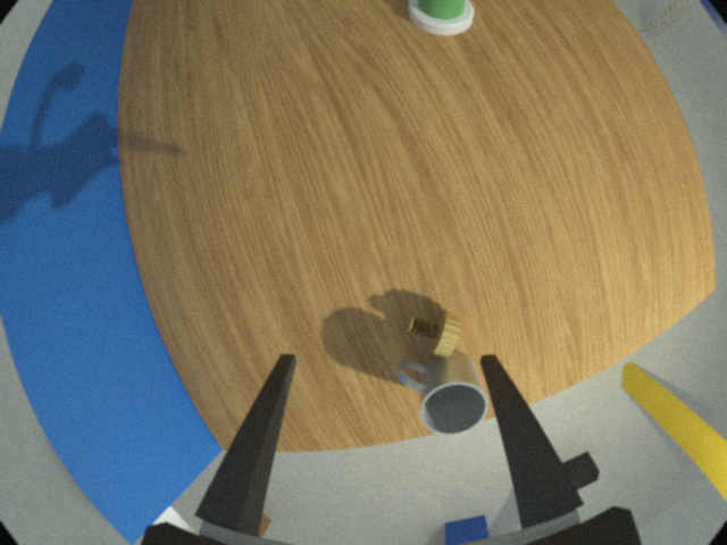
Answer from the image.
**Question:** what is distance between the mug at <449, 401> and the spot at <166, 52>
A) 17.2 cm
B) 83.3 cm
C) 37.9 cm
**Answer:** B)

**Question:** am i right that the bolt at <436, 333> is further from camera than the spot at <166, 52>
A) Yes
B) No
**Answer:** B)

**Question:** Checking: how far is the spot at <199, 131> from my camera right now?
A) 22.5 cm
B) 80.9 cm
C) 52.8 cm
D) 34.5 cm
**Answer:** D)

**Question:** For this photo, is the spot at <656, 316> or the spot at <512, 521> closer to the camera?
A) the spot at <512, 521>
B) the spot at <656, 316>
**Answer:** B)

**Question:** Which is nearer in depth, the mug at <449, 401> or the spot at <634, 391>?
A) the mug at <449, 401>
B) the spot at <634, 391>
**Answer:** A)

